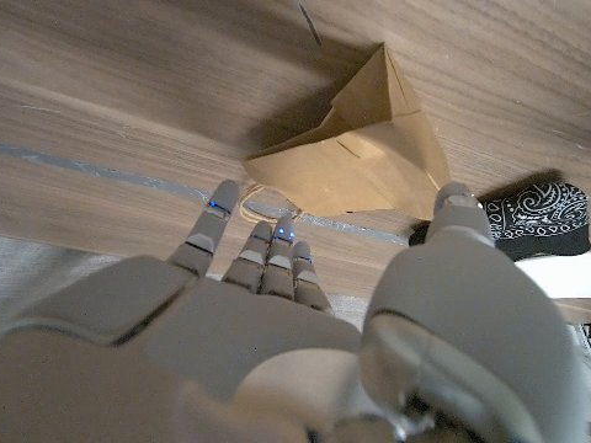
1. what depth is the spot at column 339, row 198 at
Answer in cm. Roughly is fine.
25
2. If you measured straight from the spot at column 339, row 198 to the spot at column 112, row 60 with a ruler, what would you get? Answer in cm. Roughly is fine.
18
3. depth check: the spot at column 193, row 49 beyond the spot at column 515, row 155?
nope
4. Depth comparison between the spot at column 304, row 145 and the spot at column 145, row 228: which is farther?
spot at column 145, row 228
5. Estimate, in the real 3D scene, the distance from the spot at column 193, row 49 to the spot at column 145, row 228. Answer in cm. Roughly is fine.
28
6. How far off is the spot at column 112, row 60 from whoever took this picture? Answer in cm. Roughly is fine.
19
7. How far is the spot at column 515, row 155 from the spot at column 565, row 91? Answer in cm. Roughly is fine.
6
